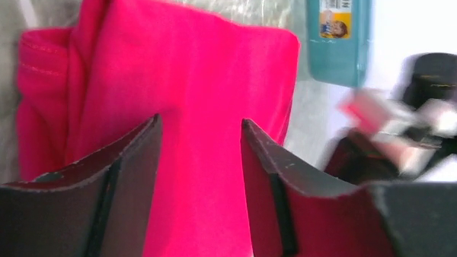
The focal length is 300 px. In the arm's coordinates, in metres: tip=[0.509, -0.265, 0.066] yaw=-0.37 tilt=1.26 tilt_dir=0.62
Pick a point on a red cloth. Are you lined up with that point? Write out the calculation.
Red cloth: pixel (141, 55)
Going straight down, the gripper lands at: (133, 119)
Gap right in the image ≈ -0.016 m (as if seen from straight overhead; perspective puts the point's pixel right of the landing spot)
Gap up in the image ≈ 0.033 m
Image right, in the arm's axes = (cos(yaw), sin(yaw)) = (cos(-0.37), sin(-0.37)) = (0.932, -0.362)
Image up, in the arm's axes = (-sin(yaw), cos(yaw)) = (0.362, 0.932)
Move = gap right * image right + gap up * image up = -0.016 * (0.932, -0.362) + 0.033 * (0.362, 0.932) = (-0.003, 0.037) m
Goal = tip + move = (0.509, -0.265) + (-0.003, 0.037) = (0.506, -0.228) m
Distance to move = sqrt((-0.003)^2 + 0.037^2) = 0.037 m
Lined up (within 0.02 m)? 0.037 >= 0.02, so no
